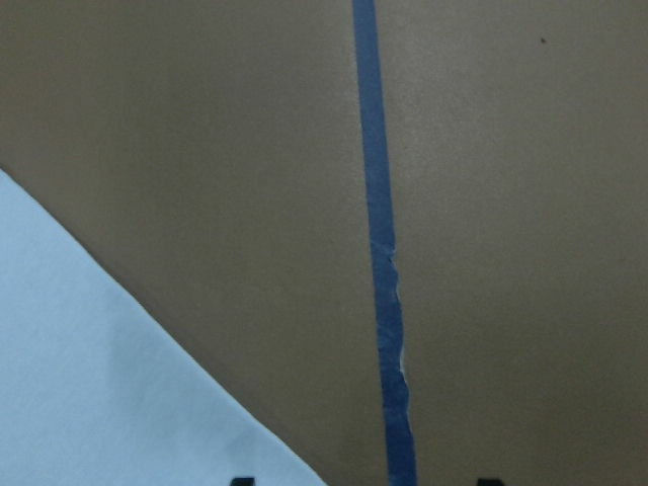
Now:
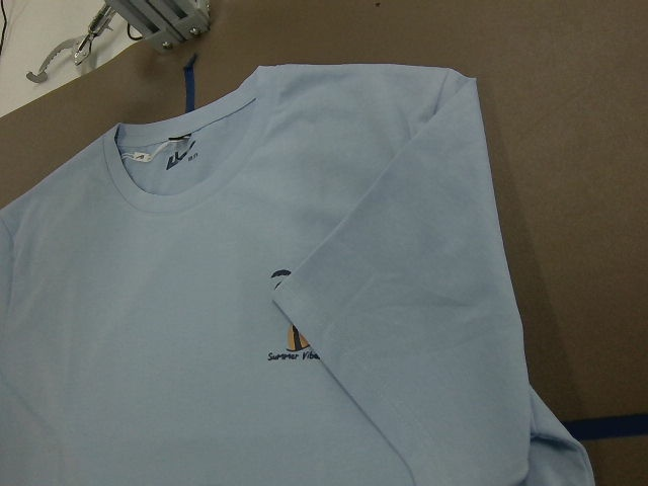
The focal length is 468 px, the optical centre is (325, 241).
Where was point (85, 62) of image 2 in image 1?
out of view
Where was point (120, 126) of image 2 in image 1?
out of view
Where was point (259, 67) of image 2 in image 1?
out of view
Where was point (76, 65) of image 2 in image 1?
out of view
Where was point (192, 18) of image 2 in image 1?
out of view
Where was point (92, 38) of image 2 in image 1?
out of view
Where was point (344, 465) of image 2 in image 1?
out of view
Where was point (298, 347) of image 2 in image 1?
out of view
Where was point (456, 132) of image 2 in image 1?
out of view
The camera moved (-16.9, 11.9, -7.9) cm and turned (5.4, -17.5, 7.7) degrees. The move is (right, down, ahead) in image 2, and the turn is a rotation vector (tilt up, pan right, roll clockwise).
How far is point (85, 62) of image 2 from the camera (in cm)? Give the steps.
Match in image 1: out of view, so can't triangulate
Estimated depth ≈ 70.4 cm
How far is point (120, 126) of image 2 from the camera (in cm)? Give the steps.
Match in image 1: out of view, so can't triangulate
Estimated depth ≈ 46.4 cm
